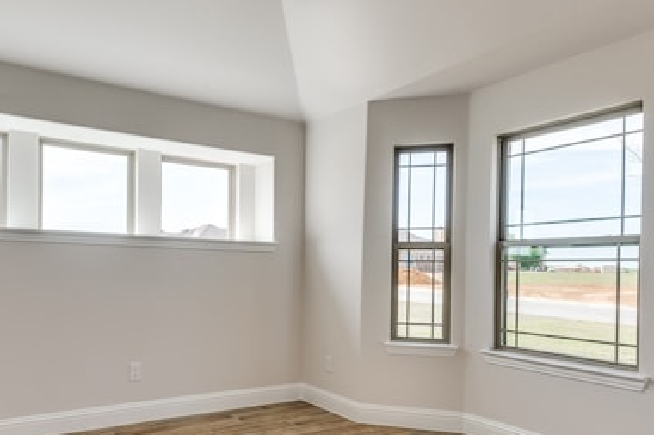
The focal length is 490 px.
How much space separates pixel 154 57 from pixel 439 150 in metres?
2.17

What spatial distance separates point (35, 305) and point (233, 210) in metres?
1.90

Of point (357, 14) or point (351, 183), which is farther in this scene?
point (351, 183)

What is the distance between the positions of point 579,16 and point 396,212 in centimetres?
163

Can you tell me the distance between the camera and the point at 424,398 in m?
3.67

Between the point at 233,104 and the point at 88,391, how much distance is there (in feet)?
8.11

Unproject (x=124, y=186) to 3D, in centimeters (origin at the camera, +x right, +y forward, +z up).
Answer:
(-162, 378, 25)

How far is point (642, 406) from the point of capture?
2826 millimetres

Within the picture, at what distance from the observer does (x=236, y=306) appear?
3.98 meters

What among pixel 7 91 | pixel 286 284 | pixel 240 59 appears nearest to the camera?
pixel 7 91

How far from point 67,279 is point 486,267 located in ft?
9.53

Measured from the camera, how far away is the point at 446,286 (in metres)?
3.80

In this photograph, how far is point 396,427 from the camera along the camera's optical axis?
3.61m

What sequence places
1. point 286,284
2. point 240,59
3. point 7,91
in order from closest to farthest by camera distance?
point 7,91 → point 240,59 → point 286,284

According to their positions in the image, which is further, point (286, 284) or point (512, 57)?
point (286, 284)

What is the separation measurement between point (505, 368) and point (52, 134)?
3555 millimetres

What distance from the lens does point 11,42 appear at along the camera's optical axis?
2.91 meters

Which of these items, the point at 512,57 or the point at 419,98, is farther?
the point at 419,98

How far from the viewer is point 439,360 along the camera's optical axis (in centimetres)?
369

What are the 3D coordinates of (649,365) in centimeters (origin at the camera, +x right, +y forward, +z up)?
(168, 283, -80)

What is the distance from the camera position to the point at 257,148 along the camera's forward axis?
423 centimetres

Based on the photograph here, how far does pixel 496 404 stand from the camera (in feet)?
11.3

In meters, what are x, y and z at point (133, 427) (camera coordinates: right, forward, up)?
(-1.39, 3.25, -1.52)
